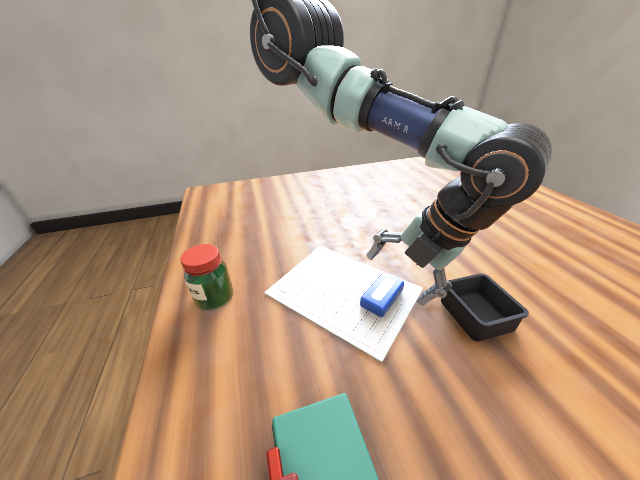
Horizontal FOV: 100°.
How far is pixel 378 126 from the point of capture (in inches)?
12.86

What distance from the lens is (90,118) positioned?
6.043ft

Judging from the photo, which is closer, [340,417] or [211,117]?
[340,417]

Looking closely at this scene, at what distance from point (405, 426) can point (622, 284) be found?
0.519 m

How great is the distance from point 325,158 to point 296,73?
87.69 inches

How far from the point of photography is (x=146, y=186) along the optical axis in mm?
2178

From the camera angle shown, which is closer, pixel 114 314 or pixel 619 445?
pixel 619 445

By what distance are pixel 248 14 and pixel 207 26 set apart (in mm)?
281

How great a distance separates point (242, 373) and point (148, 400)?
4.76 inches

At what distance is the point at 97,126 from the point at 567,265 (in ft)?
8.487

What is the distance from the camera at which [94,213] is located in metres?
2.159

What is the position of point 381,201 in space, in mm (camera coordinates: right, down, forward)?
(184, -115, 805)

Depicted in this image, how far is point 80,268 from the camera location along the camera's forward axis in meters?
1.738

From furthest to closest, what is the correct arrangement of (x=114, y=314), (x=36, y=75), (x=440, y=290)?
(x=36, y=75)
(x=114, y=314)
(x=440, y=290)

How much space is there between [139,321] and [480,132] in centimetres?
163.9

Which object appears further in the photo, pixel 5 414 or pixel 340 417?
pixel 5 414

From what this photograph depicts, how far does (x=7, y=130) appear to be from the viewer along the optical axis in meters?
1.751

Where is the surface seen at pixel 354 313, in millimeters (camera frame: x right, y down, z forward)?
(59, 125, 459)

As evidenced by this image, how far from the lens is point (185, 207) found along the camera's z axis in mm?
802

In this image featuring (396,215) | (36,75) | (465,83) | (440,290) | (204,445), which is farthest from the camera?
(465,83)

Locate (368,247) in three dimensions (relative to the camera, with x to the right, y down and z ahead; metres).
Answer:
(0.111, 0.017, 0.619)

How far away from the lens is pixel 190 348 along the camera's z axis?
1.364 feet

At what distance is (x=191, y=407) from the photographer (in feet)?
1.135
